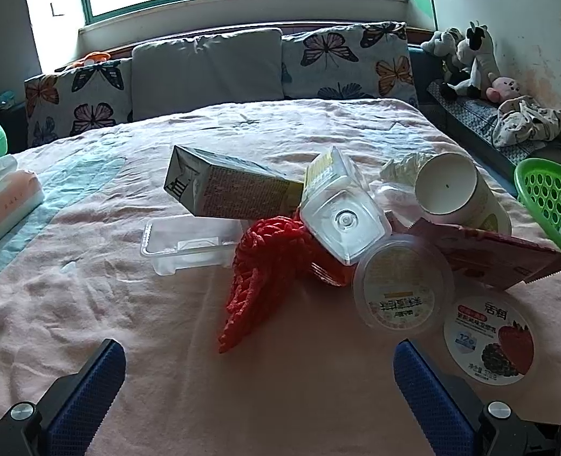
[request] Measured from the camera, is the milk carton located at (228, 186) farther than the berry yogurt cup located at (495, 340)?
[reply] Yes
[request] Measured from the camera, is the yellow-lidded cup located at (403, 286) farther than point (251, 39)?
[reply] No
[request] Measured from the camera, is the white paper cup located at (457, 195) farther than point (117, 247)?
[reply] No
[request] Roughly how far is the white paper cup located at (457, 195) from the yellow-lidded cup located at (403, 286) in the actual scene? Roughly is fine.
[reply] Roughly 7 centimeters
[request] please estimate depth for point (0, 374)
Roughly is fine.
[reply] Roughly 17 centimeters
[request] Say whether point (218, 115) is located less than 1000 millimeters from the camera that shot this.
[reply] Yes
